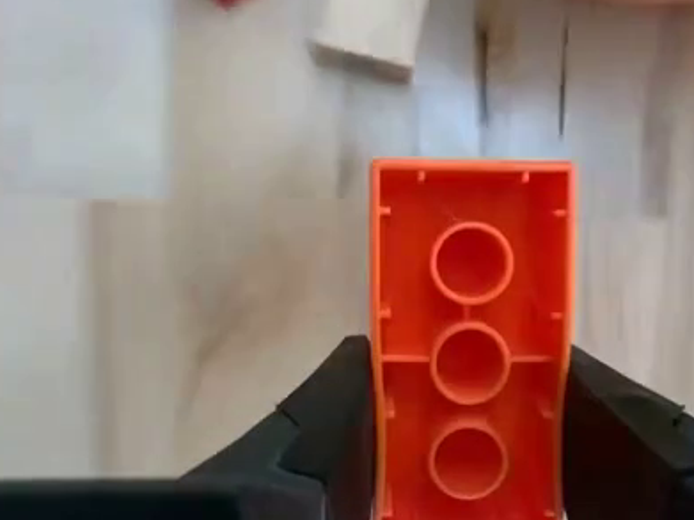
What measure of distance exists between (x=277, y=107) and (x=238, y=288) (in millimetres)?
48

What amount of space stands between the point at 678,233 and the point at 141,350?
0.147 metres

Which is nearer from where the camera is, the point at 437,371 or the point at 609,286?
the point at 437,371

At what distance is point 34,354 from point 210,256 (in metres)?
0.052

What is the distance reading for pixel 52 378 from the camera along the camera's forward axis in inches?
6.22

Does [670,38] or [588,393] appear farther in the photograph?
[670,38]

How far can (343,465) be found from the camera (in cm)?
7.0

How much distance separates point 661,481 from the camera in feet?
0.194

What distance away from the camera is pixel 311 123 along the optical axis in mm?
151

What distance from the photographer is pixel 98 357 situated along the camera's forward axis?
0.515 ft

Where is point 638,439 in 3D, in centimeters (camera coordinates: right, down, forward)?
(3.4, 2.1, 6.5)

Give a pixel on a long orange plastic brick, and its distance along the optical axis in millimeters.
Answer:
(471, 352), 92 millimeters

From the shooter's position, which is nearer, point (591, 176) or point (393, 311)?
point (393, 311)

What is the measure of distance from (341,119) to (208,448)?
93mm

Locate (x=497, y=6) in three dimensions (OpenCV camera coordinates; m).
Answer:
(0.039, -0.066, 0.147)

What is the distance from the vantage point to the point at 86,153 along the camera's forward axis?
15.4 centimetres

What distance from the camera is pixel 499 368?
8.9 cm

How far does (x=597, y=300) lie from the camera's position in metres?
0.149
